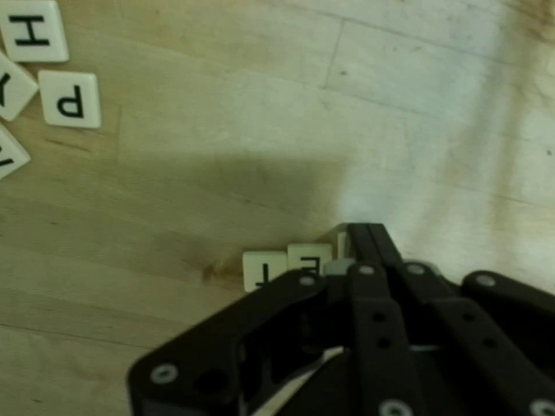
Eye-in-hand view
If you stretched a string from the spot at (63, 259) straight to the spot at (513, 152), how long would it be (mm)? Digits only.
186
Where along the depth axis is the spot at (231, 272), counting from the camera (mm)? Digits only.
184
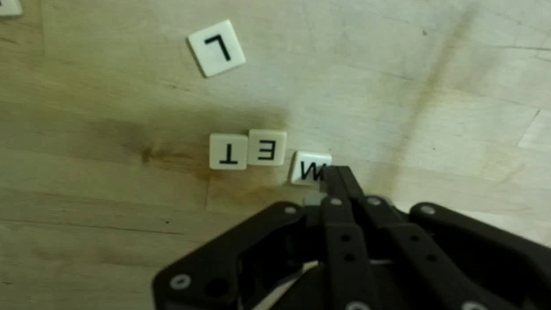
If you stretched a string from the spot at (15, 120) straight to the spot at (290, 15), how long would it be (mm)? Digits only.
131
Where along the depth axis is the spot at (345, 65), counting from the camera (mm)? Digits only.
152
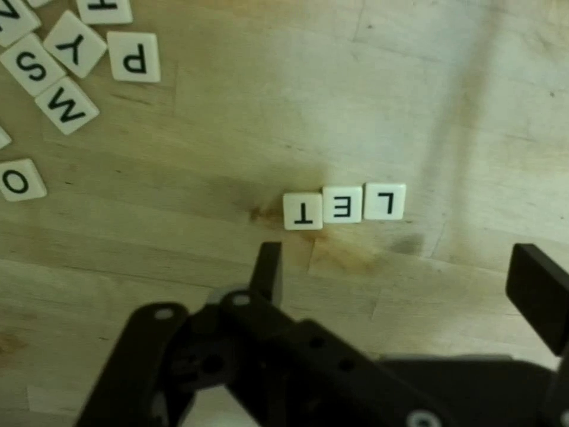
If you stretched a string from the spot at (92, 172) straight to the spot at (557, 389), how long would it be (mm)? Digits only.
199
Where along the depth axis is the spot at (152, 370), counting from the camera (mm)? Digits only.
90
